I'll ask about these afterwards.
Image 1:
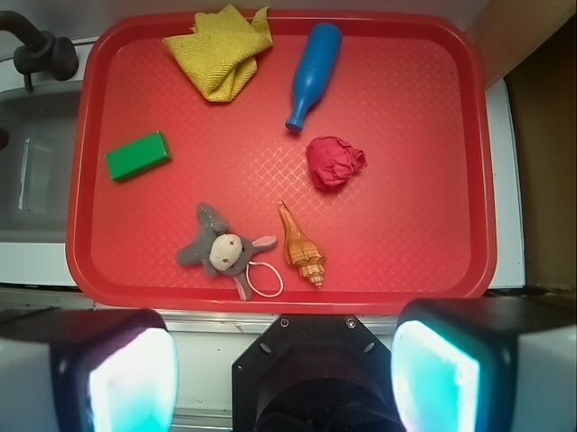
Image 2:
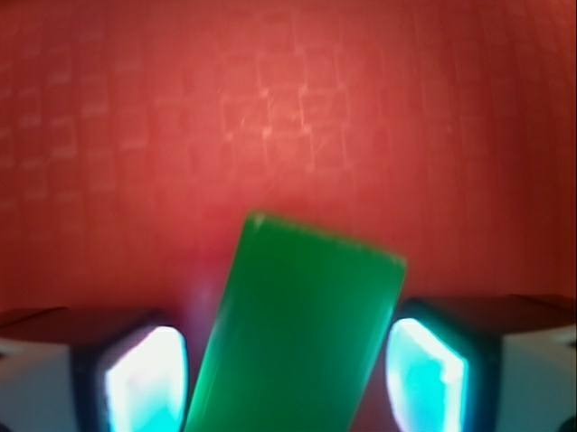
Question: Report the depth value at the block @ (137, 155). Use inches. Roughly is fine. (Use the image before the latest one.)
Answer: 11

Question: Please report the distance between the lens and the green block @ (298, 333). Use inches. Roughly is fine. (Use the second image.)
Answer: 2

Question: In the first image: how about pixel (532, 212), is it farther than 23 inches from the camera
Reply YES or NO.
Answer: NO

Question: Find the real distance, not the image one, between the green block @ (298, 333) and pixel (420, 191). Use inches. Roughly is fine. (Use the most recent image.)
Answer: 2

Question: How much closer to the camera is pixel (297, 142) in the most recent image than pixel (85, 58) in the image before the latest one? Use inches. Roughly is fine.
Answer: 10

